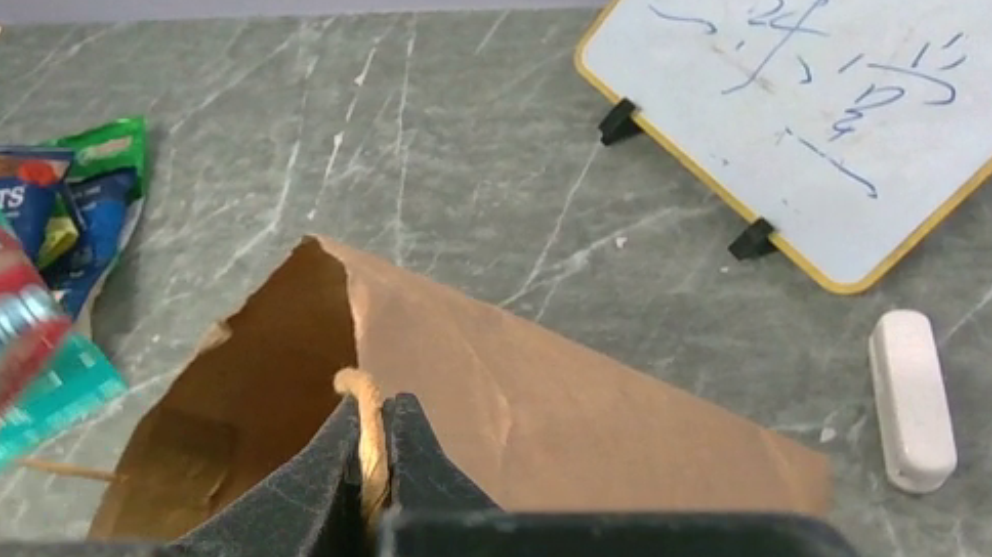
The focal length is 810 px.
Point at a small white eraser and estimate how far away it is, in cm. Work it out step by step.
Pixel: (913, 398)
Edges: (897, 309), (925, 491)
Size in pixels = √((925 - 897)² + (491 - 309)²) = 184 px
Actual size ≈ 10.8 cm
Distance from the camera = focal length × actual size / size in pixels = 810 × 10.8 / 184 = 47.5 cm
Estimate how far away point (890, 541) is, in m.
0.46
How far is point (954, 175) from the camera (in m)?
0.48
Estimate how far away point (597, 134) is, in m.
0.66
